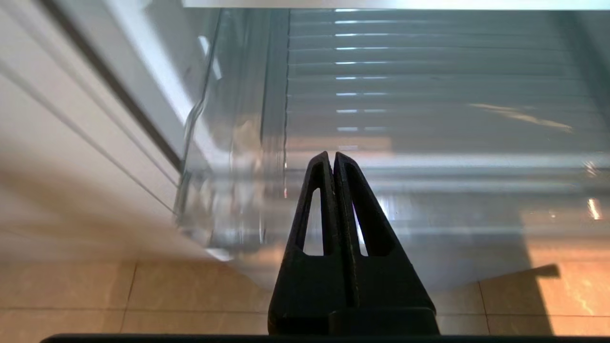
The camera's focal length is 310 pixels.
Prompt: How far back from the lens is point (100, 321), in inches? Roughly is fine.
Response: 40in

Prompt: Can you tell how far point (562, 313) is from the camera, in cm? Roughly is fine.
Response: 101cm

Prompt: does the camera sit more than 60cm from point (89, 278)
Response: yes

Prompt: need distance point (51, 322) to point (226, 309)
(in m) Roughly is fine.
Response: 0.59m

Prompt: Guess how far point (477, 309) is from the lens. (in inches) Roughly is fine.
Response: 40in

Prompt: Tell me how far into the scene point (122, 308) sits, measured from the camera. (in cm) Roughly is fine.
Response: 104cm

